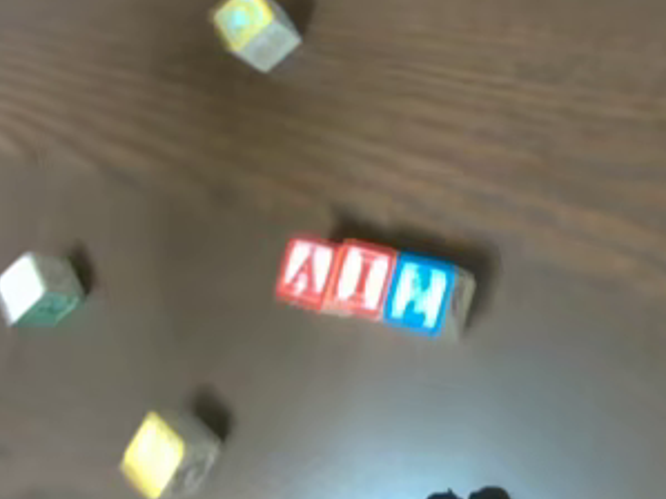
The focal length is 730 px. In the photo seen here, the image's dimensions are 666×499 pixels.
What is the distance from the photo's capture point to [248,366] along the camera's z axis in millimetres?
403

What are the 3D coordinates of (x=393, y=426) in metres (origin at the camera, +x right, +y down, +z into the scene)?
(0.030, 0.088, 0.355)

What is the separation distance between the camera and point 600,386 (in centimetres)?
30.7

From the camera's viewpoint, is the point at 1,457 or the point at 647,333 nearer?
the point at 647,333

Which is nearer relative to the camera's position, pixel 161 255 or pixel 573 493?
pixel 573 493

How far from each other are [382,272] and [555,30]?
14.7 cm

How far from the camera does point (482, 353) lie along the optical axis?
0.338m

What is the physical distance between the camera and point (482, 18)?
1.208ft

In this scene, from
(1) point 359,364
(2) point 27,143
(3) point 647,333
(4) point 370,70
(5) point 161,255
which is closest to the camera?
(3) point 647,333

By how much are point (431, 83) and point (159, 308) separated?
20.3 centimetres

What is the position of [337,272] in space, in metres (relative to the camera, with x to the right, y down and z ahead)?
(0.003, 0.011, 0.350)

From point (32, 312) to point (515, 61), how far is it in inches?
12.23

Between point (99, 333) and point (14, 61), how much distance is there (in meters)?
0.210

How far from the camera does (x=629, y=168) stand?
0.317 metres

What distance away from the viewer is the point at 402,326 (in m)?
0.362

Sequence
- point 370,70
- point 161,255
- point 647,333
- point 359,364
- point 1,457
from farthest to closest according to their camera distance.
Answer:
1. point 1,457
2. point 161,255
3. point 370,70
4. point 359,364
5. point 647,333

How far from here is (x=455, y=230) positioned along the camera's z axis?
1.166 ft

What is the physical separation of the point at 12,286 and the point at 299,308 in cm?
18.1

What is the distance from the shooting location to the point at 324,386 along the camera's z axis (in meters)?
0.378

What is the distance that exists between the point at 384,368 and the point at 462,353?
0.042 meters

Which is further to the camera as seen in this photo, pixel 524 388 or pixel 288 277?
pixel 288 277

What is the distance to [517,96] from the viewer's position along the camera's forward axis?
351 millimetres

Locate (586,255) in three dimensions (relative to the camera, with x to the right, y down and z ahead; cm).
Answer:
(11.7, 0.2, 32.0)
